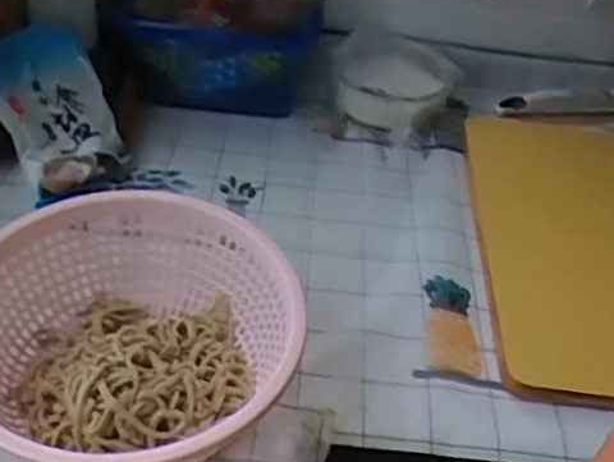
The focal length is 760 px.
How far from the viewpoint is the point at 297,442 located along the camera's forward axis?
55.9 centimetres

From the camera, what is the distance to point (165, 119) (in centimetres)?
82.9

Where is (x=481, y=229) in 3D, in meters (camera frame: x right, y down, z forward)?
(0.180, -0.001, 0.780)

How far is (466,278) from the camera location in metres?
0.704

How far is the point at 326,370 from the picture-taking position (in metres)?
0.609

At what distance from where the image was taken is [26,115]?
28.30 inches

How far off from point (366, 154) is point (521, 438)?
0.357m

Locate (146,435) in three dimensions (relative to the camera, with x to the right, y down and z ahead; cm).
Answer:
(-10.9, 13.9, 51.4)

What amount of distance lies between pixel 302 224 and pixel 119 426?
287 millimetres

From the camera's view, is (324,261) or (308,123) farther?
(308,123)

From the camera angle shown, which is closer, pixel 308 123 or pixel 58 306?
pixel 58 306

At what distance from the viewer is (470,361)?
2.067 feet

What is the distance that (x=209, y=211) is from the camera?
59.9cm

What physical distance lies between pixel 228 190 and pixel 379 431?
30.8cm

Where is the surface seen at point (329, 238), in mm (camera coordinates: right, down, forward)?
(21, 7, 725)

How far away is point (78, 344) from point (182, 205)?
0.436 feet

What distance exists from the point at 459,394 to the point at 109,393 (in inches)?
10.68

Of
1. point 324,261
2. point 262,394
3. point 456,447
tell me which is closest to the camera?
point 262,394

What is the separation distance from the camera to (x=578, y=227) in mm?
793

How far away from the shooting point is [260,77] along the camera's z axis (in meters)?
0.819

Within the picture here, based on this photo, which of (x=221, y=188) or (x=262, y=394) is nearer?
(x=262, y=394)

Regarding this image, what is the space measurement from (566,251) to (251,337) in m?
0.381

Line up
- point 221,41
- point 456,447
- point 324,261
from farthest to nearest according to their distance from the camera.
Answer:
point 221,41 → point 324,261 → point 456,447
